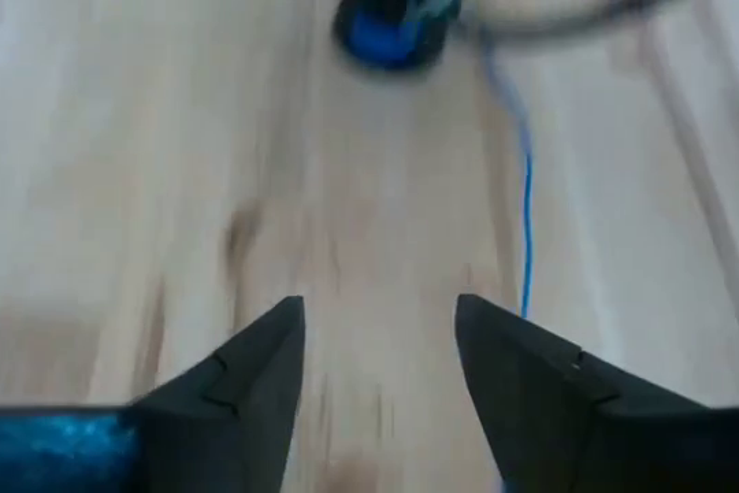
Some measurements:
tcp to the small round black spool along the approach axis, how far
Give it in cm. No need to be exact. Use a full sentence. The forward offset of the small round black spool from the gripper's fingertips along the tool axis is 16cm.
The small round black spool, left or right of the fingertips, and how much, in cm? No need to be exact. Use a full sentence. Laterally, the small round black spool lies away from the gripper tips by 2cm right.
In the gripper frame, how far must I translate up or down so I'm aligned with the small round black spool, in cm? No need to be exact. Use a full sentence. To line the gripper up with the small round black spool in its own frame, it must move 7cm up.
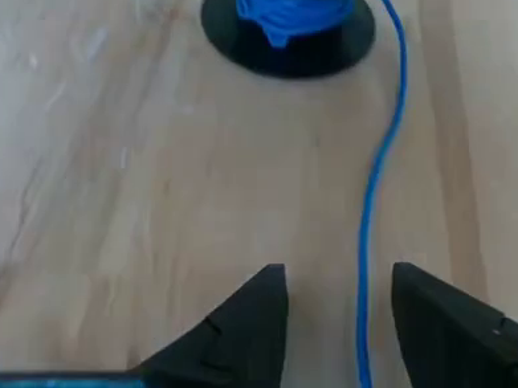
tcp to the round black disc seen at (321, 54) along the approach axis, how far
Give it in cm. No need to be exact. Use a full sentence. The forward offset of the round black disc seen at (321, 54) from the gripper's fingertips along the tool axis is 6cm.
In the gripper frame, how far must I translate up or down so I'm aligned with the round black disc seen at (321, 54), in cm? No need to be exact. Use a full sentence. To line the gripper up with the round black disc seen at (321, 54) in its own frame, it must move 6cm up.
